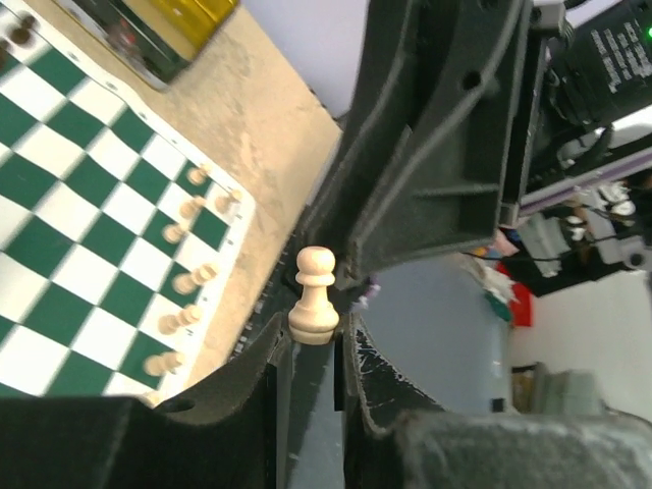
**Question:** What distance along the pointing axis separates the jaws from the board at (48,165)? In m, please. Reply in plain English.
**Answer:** Counting only the direction the gripper points, the board at (48,165) is ahead of the jaw tips by 0.199 m.

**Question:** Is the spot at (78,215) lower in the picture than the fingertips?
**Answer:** No.

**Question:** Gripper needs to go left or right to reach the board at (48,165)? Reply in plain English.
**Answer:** To reach the board at (48,165), the hand has to go left.

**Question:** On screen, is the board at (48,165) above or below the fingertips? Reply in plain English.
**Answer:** In the frame, the board at (48,165) is above the fingertips.

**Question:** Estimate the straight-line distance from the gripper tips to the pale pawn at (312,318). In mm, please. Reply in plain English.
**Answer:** The pale pawn at (312,318) is located 23 mm from the end effector's fingertips.

